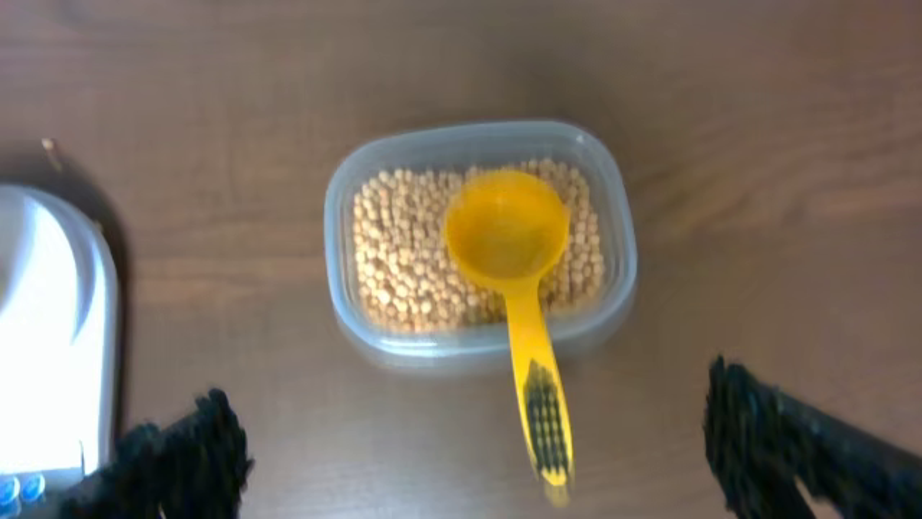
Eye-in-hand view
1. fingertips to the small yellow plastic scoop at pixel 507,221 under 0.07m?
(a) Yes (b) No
(b)
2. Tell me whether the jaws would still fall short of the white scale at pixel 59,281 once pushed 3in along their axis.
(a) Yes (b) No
(a)
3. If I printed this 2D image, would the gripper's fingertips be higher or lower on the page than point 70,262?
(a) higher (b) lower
(b)
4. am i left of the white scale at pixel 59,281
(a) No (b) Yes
(a)
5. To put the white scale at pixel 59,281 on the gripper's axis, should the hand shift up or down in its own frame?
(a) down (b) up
(a)
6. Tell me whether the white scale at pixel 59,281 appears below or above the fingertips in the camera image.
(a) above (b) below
(a)
